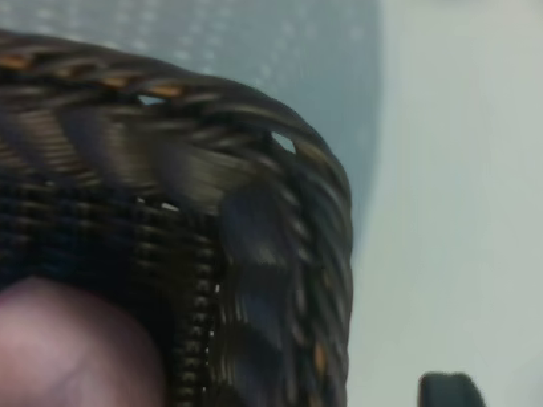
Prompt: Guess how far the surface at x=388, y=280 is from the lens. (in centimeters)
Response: 28.0 centimeters.

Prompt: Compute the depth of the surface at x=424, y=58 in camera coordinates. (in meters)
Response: 0.277 meters.

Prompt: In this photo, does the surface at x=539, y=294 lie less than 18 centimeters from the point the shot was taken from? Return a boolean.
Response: False

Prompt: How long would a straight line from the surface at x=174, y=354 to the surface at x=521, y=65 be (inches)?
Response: 7.2 inches.

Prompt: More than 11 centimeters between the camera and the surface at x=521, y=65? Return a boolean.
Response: True

